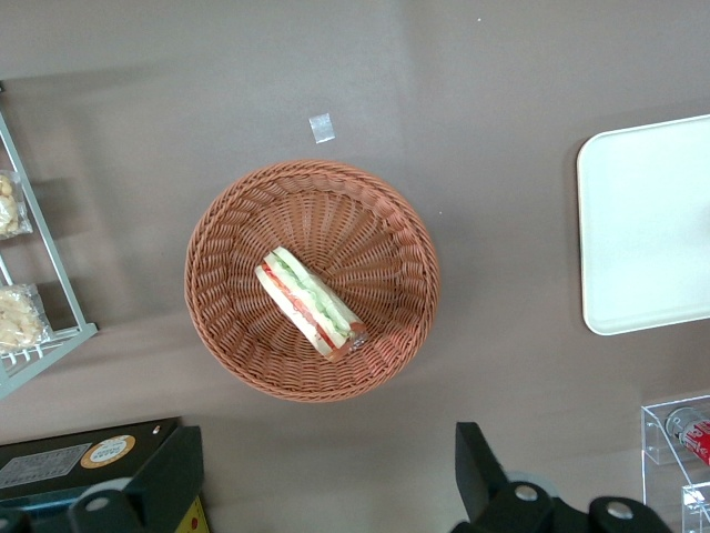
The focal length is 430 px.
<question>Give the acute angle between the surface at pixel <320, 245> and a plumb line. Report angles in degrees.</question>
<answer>88 degrees.</answer>
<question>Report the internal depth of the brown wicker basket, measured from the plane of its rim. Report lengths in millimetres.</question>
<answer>45 millimeters.</answer>
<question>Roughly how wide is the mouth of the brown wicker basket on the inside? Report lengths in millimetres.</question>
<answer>275 millimeters.</answer>
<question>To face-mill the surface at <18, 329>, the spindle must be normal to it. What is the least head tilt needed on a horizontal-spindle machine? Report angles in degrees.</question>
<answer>70 degrees.</answer>
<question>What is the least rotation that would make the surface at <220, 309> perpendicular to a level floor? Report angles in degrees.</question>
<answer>29 degrees.</answer>
